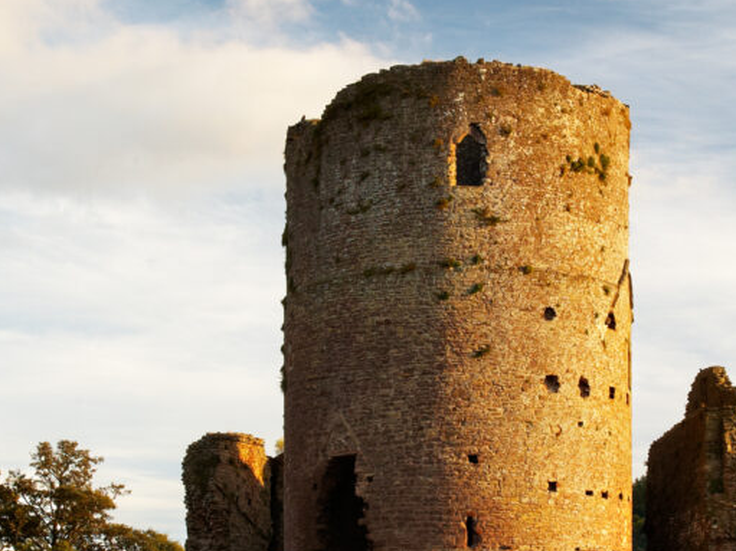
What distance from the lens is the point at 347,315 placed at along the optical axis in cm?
2736

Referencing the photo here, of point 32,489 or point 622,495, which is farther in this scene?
point 32,489

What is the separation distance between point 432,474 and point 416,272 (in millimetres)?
3584

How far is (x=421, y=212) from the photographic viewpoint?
27.1 meters

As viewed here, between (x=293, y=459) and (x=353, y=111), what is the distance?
657cm

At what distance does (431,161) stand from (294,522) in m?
7.09

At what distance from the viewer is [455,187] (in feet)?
89.1

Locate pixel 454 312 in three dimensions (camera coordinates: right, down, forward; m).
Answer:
(1.51, 0.65, 26.51)

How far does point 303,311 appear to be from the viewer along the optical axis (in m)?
28.3

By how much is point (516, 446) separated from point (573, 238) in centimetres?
412

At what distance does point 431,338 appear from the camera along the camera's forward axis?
2647cm

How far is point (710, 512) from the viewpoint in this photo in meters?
28.0

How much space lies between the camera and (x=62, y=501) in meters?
40.7

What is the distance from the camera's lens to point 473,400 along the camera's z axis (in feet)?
85.8

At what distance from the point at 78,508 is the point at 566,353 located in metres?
18.3

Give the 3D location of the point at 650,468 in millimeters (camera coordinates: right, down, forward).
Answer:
(6027, 4125, 32085)

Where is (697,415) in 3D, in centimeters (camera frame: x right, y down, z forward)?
(643, 272, 2924)

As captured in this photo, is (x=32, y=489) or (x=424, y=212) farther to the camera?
(x=32, y=489)

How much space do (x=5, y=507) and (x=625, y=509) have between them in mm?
19162

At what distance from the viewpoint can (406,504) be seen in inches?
1021

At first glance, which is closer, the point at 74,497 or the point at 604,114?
the point at 604,114
